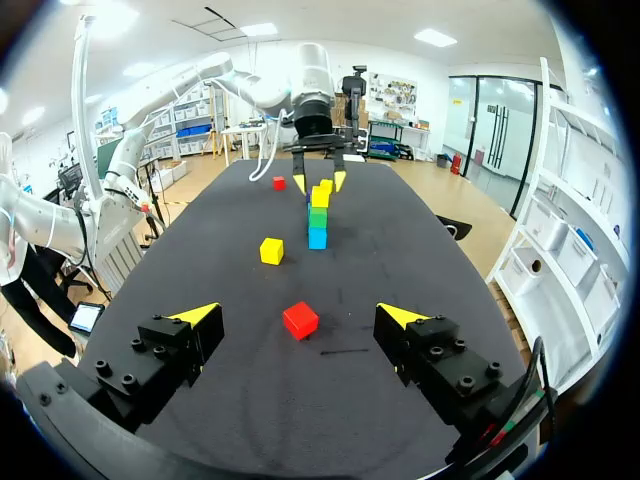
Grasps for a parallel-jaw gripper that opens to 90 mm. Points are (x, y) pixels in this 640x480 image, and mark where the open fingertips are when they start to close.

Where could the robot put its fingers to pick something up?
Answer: [[258, 252], [287, 258]]

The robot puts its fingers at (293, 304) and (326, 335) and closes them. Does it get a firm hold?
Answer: Yes

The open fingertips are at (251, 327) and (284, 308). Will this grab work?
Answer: No

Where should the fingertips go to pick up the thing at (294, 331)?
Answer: [[283, 337], [314, 310]]

